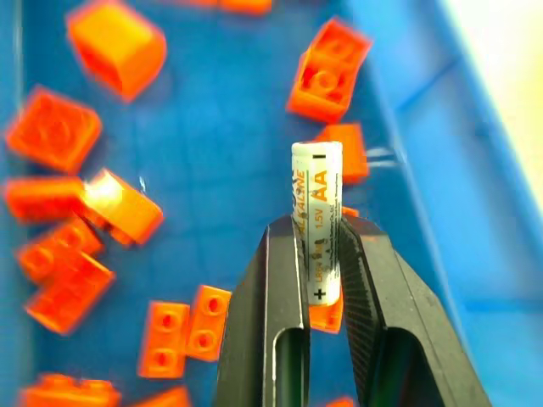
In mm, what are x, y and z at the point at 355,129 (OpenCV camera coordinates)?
(48, -40, 182)

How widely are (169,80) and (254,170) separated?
7.2 centimetres

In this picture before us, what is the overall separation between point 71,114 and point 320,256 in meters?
0.137

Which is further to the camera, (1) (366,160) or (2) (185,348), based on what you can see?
(1) (366,160)

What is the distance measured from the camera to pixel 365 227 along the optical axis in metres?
0.088

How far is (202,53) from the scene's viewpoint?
19.7 cm

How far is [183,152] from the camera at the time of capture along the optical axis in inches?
6.95

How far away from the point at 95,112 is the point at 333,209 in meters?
0.142

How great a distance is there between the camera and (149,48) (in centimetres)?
16.6

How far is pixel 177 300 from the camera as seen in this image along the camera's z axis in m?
0.153

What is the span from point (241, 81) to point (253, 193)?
0.069 m

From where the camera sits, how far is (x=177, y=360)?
13.9 centimetres

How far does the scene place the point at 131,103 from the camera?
179mm

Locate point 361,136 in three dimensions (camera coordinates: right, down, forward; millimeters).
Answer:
(54, -38, 190)

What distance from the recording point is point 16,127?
0.149m

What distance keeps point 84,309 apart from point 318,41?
7.09 inches

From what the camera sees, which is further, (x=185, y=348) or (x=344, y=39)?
(x=344, y=39)

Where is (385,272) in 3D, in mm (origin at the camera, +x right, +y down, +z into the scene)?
(24, 14, 68)

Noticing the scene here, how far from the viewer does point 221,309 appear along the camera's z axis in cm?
14.9

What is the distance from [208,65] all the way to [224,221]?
0.094 m
